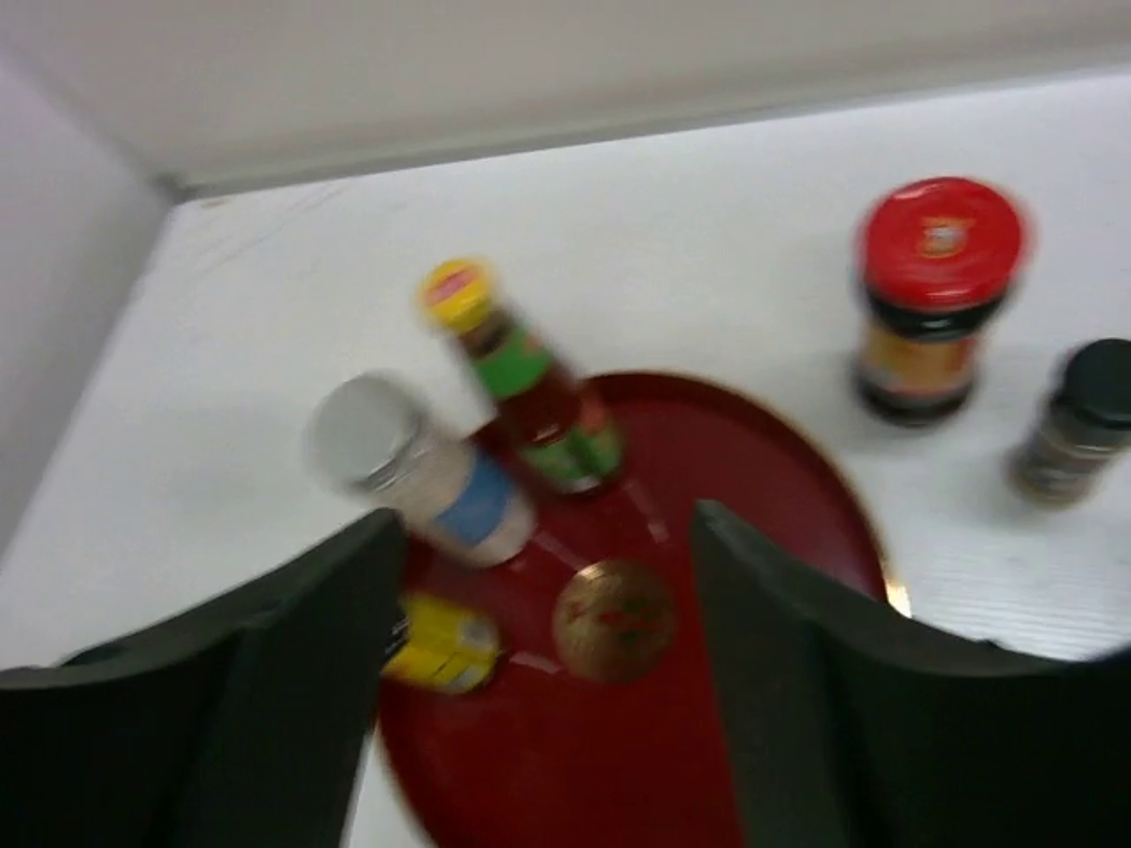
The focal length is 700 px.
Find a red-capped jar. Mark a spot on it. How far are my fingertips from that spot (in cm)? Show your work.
Where the fingertips would meet: pixel (545, 520), depth ≈ 14.9 cm
Red-capped jar: pixel (941, 239), depth ≈ 28.9 cm
Ahead = object depth - fingertip depth = 28.9 - 14.9 = 14.0 cm
Right of the fingertips ≈ 16.1 cm
Down from the fingertips ≈ -9.9 cm
Total distance = √(ahead² + right² + down²) = √(14.0² + 16.1² + (-9.9)²) = 23.5 cm
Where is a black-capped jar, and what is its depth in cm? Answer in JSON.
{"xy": [1082, 431], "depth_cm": 28.0}
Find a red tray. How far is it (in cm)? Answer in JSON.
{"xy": [548, 758], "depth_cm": 38.0}
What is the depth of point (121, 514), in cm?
57.9
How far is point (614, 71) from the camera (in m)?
0.54
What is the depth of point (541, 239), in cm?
54.6
